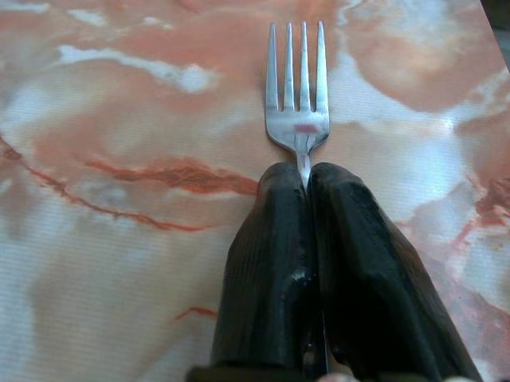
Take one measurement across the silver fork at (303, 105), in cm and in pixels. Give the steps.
True size ≈ 2.5 cm
Edges: (265, 107), (327, 104)
Apparent size = √((327 − 265)² + (107 − 104)²) = 62 px
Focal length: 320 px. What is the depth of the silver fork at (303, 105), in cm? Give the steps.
Depth = focal length × true size / apparent size = 320 × 2.5 / 62 = 12.9 cm
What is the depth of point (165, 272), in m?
0.09
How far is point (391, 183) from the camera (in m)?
0.11
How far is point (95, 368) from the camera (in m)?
0.08
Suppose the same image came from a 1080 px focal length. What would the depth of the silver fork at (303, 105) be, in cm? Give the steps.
Depth = focal length × true size / apparent size = 1080 × 2.5 / 62 = 43.5 cm
